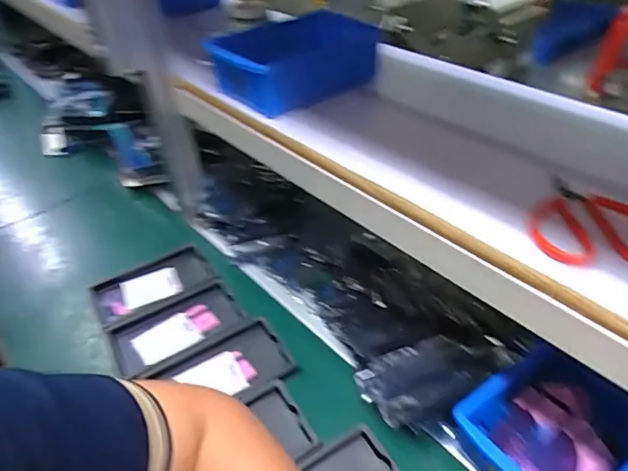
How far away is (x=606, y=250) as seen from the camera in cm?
34.5

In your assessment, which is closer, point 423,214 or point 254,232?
point 423,214

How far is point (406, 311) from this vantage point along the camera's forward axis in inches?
22.48

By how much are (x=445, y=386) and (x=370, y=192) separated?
0.681 ft

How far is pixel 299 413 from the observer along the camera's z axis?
0.50 m

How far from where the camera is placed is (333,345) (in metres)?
0.57

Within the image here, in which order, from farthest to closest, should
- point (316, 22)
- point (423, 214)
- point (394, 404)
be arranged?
point (316, 22), point (394, 404), point (423, 214)

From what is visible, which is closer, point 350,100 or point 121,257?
point 350,100

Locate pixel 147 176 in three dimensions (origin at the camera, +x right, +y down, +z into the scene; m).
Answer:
(-0.287, -0.101, 0.839)

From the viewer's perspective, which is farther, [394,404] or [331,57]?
[331,57]

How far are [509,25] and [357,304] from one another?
1.31m

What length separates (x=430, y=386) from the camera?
47.1cm

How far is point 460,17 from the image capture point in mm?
1352

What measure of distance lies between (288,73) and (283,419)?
38.3 cm

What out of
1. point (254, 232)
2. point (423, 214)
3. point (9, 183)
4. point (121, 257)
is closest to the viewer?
point (423, 214)

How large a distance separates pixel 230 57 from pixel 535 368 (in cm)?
47.0

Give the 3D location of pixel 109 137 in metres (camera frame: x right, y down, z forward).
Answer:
(-0.390, -0.188, 0.931)

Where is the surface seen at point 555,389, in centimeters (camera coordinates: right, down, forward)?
(24.9, 15.8, 47.6)

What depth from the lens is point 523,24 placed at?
5.143 ft

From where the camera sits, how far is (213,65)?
63.7 centimetres

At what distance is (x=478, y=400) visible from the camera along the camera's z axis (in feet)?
1.44

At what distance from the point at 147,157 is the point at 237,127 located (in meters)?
0.33

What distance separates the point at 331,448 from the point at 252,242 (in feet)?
1.07
